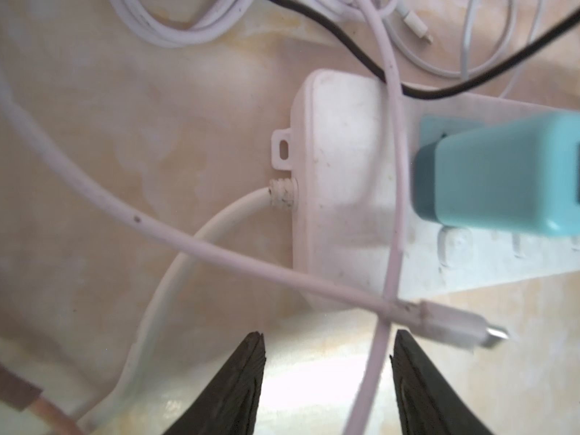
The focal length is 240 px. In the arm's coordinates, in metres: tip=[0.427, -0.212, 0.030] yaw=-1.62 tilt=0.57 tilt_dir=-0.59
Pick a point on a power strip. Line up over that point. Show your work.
Power strip: at (343, 169)
Going straight down, the gripper lands at: (324, 348)
Offset right in the image ≈ 0.003 m
Offset up in the image ≈ 0.063 m
Image right, in the arm's axes = (cos(yaw), sin(yaw)) = (cos(-1.62), sin(-1.62)) = (-0.049, -0.999)
Image up, in the arm's axes = (-sin(yaw), cos(yaw)) = (0.999, -0.049)
Move = offset right × image right + offset up × image up = 0.003 × (-0.049, -0.999) + 0.063 × (0.999, -0.049) = (0.063, -0.006) m
New position = tip + move = (0.427, -0.212) + (0.063, -0.006) = (0.490, -0.218) m
Distance to move = √(0.063² + (-0.006)²) = 0.063 m
Lined up before moving (within 0.02 m)? 0.063 ≥ 0.02, so no
